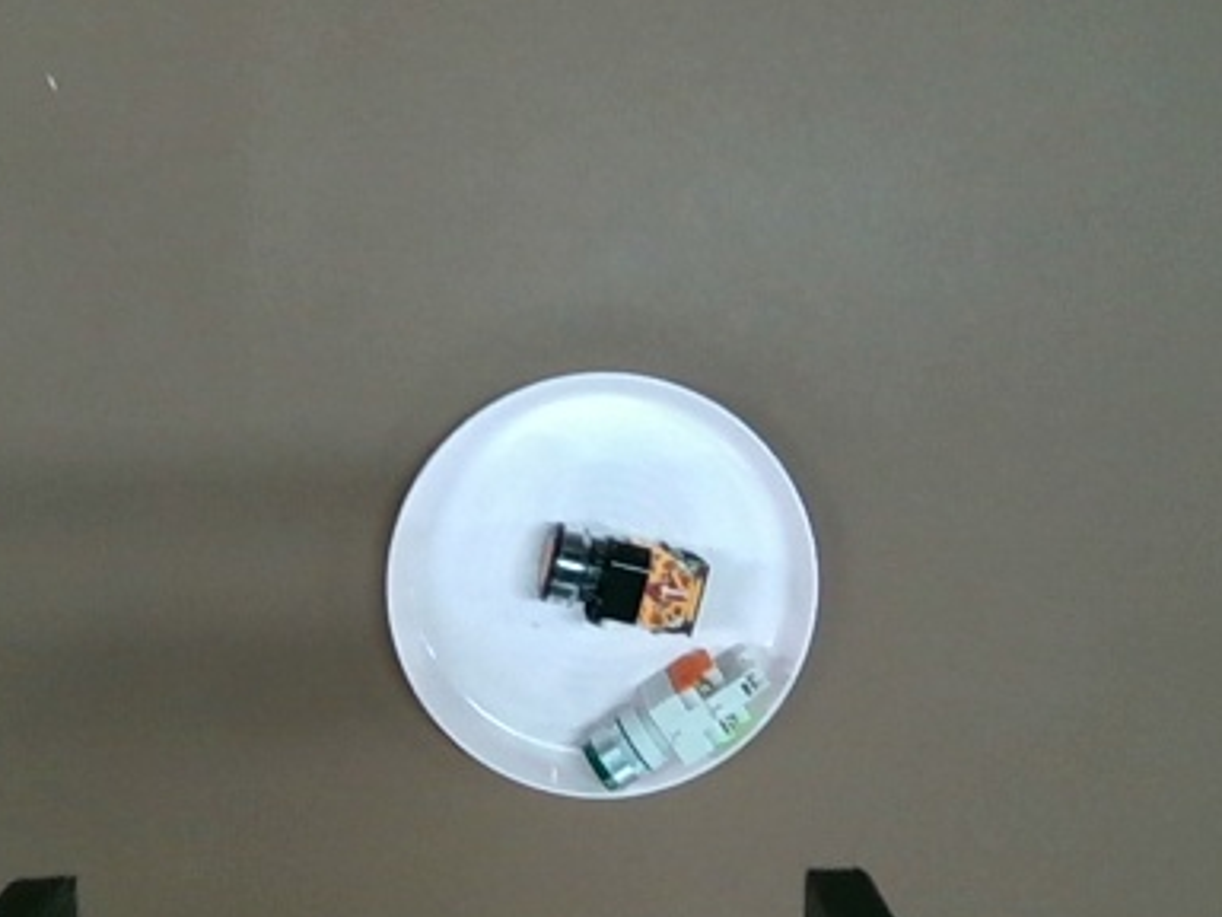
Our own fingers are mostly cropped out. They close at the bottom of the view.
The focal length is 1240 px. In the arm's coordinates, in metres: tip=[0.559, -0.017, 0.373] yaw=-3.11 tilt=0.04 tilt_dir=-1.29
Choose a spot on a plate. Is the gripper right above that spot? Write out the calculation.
Plate: pixel (631, 456)
Where the gripper would land: (497, 516)
Gap right in the picture ~ 0.059 m
Gap up in the picture ~ 0.025 m
Picture right, in the arm's axes = (cos(yaw), sin(yaw)) = (cos(-3.11), sin(-3.11)) = (-1.000, -0.032)
Picture up, in the arm's axes = (-sin(yaw), cos(yaw)) = (0.032, -1.000)
Move = gap right * picture right + gap up * picture up = 0.059 * (-1.000, -0.032) + 0.025 * (0.032, -1.000) = (-0.058, -0.027) m
New position = tip + move = (0.559, -0.017) + (-0.058, -0.027) = (0.501, -0.044) m
Length of the move = sqrt((-0.058)**2 + (-0.027)**2) = 0.064 m
Lined up (within 0.02 m)? 0.064 >= 0.02, so no
